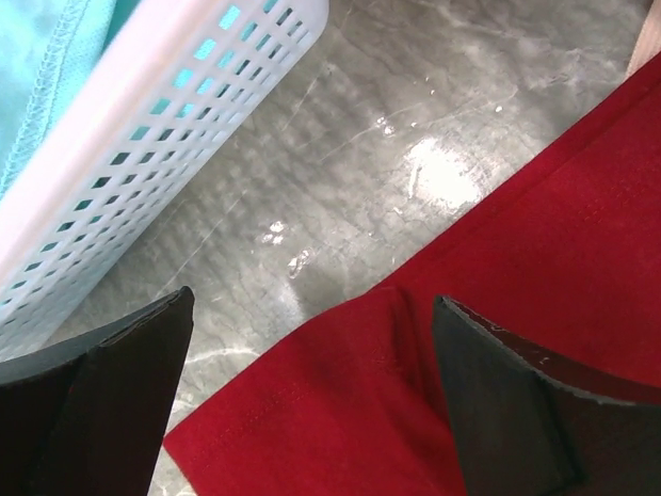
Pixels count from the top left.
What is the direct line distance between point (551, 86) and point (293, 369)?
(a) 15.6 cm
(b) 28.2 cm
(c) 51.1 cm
a

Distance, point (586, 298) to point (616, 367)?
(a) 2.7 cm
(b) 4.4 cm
a

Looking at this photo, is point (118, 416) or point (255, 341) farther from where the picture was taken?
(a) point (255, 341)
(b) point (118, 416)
a

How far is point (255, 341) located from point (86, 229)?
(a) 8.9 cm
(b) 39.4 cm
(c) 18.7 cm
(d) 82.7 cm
a

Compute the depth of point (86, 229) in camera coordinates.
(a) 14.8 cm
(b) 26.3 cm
a

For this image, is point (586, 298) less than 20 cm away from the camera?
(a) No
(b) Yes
b

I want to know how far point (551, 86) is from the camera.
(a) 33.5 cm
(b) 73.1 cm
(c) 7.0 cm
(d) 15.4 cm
d

